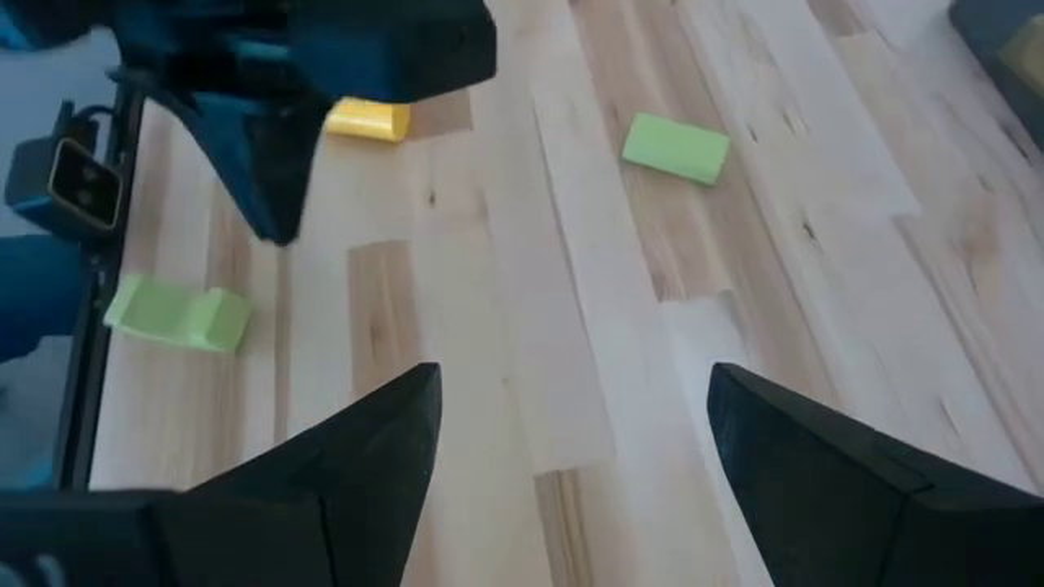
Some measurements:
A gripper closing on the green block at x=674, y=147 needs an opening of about 3 cm.
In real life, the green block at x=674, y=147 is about 6 cm long.
